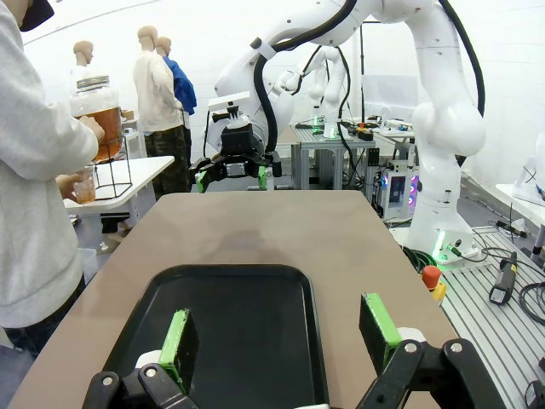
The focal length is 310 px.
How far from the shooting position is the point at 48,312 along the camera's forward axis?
0.437 m

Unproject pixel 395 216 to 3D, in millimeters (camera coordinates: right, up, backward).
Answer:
(1042, -54, -2506)

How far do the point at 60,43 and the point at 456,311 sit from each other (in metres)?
4.772

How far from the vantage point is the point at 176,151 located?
2208 millimetres

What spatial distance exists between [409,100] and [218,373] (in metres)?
2.142

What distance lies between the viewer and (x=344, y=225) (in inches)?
26.70

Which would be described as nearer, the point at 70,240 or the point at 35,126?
the point at 35,126

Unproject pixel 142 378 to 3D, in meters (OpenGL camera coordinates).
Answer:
(-0.044, -0.056, -0.086)

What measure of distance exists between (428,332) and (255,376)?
0.242 meters

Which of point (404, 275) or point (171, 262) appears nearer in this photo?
point (404, 275)

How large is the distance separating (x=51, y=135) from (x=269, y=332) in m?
0.446

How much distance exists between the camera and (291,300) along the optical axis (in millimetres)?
453

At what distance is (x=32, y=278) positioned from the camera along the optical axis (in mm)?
409

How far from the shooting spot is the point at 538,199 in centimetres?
75.5

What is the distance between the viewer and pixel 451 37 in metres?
0.498

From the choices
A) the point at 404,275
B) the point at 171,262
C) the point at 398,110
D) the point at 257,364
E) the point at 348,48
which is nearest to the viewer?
the point at 257,364

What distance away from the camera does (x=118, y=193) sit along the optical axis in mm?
880
